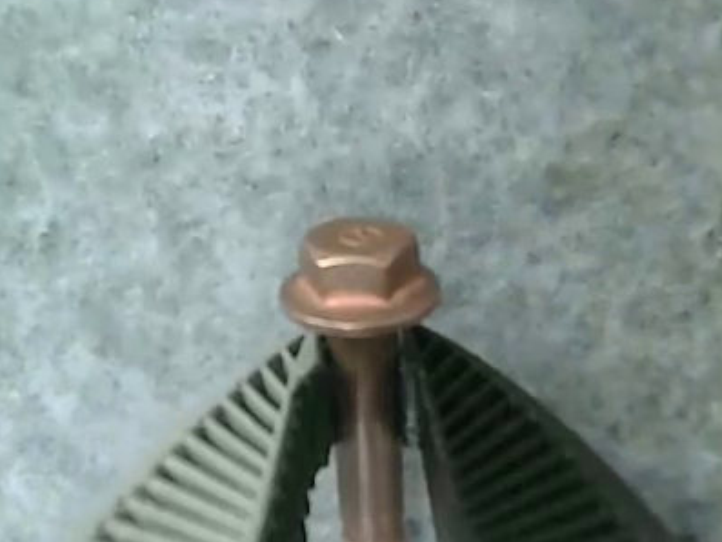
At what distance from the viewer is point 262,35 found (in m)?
0.138

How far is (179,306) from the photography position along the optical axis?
14.0 centimetres

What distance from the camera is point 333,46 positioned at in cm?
13.8

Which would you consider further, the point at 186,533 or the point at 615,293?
the point at 615,293

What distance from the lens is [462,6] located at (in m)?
0.137

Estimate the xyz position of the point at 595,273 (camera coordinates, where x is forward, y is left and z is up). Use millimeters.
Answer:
(140, -40, -1)

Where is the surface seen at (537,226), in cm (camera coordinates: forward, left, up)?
(13.9, -3.0, 0.8)

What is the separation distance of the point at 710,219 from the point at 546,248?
2.9 cm

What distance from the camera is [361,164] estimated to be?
5.46 inches

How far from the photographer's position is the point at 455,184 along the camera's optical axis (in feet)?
0.456

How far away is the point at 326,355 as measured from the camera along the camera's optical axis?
4.76 inches

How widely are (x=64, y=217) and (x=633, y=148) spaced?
3.79 inches

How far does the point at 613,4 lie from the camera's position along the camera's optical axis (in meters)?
0.137

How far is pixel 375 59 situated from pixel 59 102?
0.171 feet

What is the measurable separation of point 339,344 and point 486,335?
0.110 feet

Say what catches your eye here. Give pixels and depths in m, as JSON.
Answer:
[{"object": "worktop", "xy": [128, 31], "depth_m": 0.138}]
